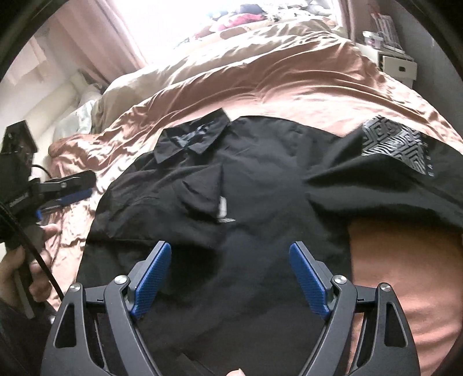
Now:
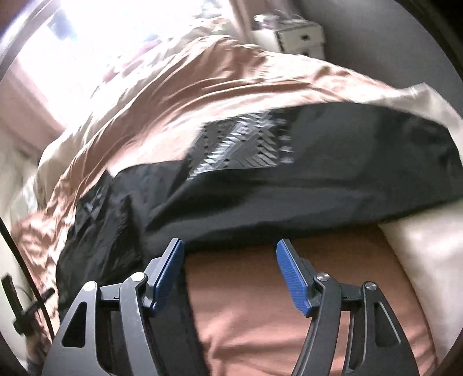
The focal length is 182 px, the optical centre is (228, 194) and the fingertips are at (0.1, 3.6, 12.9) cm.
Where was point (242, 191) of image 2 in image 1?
[406, 182]
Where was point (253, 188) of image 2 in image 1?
[413, 183]
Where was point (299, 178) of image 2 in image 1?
[437, 188]
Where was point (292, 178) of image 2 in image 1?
[433, 186]
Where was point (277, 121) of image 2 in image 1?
[423, 143]
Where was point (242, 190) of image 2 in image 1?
[407, 181]
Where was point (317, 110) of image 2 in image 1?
[444, 148]
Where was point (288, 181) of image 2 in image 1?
[431, 188]
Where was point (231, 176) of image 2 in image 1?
[402, 167]
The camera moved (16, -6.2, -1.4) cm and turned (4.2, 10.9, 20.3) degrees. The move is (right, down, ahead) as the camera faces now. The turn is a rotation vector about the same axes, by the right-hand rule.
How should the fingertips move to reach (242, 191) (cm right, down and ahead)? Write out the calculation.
Match in image 1: (406, 182)
Lens distortion: too large to triangulate
Depth ≈ 17.7 cm
Right of the camera = (x - centre x) * depth / focal length = (242 - 228) * 17.7 / 182 = 1.4 cm
Down from the camera = (y - centre y) * depth / focal length = (191 - 194) * 17.7 / 182 = -0.3 cm
From the fingertips = (right, down, depth) - fingertips = (1.4, -0.3, 17.7) - (0.1, 3.6, 12.9) = (1.3, -3.9, 4.8) cm
If I closed now, would that point be between the fingertips? no
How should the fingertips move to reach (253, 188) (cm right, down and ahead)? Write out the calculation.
Match in image 1: (413, 183)
Lens distortion: too large to triangulate
Depth ≈ 17.4 cm
Right of the camera = (x - centre x) * depth / focal length = (253 - 228) * 17.4 / 182 = 2.4 cm
Down from the camera = (y - centre y) * depth / focal length = (188 - 194) * 17.4 / 182 = -0.6 cm
From the fingertips = (right, down, depth) - fingertips = (2.4, -0.6, 17.4) - (0.1, 3.6, 12.9) = (2.3, -4.2, 4.5) cm
If I closed now, would that point be between the fingertips? no
